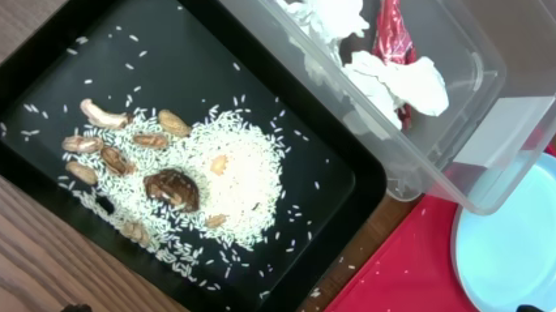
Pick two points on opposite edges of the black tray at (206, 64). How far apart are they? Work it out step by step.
Physical size ≈ 27.3 cm
Edges: (43, 25), (309, 291)
Size in pixels = sqrt((309 - 43)^2 + (291 - 25)^2) = 376 px
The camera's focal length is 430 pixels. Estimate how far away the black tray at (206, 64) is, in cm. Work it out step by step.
Depth = focal length * physical size / size in pixels = 430 * 27.3 / 376 = 31.2 cm
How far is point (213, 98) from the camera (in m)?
0.343
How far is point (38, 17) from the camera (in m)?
0.299
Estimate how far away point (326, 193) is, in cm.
38.3
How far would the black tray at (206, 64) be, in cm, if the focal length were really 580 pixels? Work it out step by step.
Depth = focal length * physical size / size in pixels = 580 * 27.3 / 376 = 42.1 cm
